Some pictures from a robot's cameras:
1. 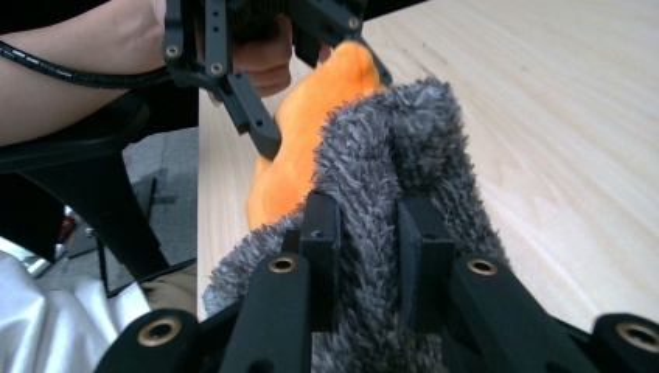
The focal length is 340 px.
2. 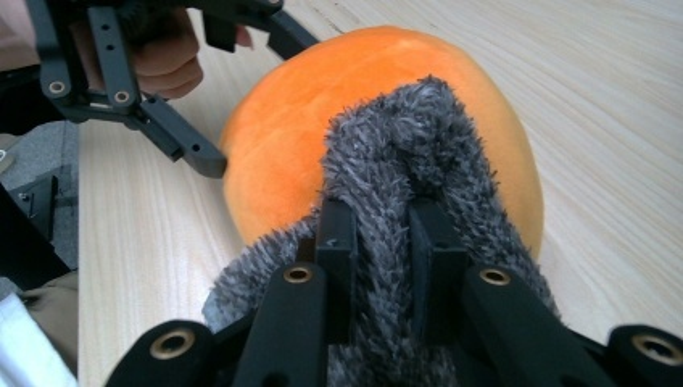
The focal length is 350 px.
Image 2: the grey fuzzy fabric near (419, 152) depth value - 8.0 centimetres
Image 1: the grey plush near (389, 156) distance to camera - 8.4 centimetres
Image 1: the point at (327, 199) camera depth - 8.6 centimetres
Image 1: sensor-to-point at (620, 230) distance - 20.8 centimetres
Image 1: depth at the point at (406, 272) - 7.7 centimetres
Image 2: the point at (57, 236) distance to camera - 110.4 centimetres
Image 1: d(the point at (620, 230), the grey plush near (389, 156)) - 21.1 centimetres
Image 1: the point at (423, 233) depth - 7.1 centimetres
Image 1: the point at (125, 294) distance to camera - 35.0 centimetres
